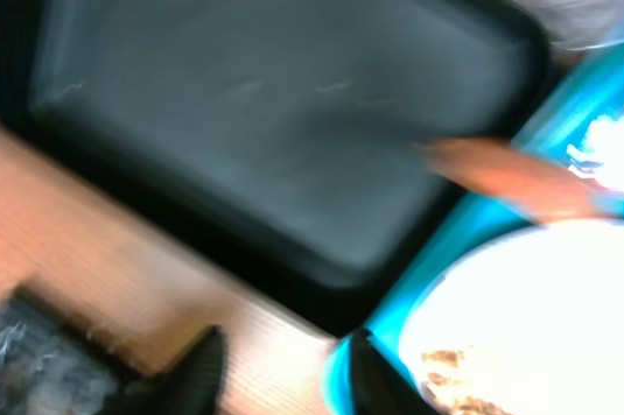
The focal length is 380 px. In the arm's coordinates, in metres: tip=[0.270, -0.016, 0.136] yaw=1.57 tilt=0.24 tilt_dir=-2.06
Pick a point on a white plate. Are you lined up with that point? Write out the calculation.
White plate: pixel (547, 297)
Where the gripper would land: (338, 189)
Offset right in the picture: about 0.120 m
Offset up in the picture: about -0.051 m
Picture right, in the arm's axes = (cos(yaw), sin(yaw)) = (cos(1.57), sin(1.57)) = (0.001, 1.000)
Picture up, in the arm's axes = (-sin(yaw), cos(yaw)) = (-1.000, 0.001)
Move = offset right * picture right + offset up * picture up = 0.120 * (0.001, 1.000) + (-0.051) * (-1.000, 0.001) = (0.051, 0.120) m
Goal = tip + move = (0.270, -0.016) + (0.051, 0.120) = (0.321, 0.104) m
Length of the move = sqrt(0.051^2 + 0.120^2) = 0.130 m
Lined up (within 0.02 m)? 0.130 >= 0.02, so no
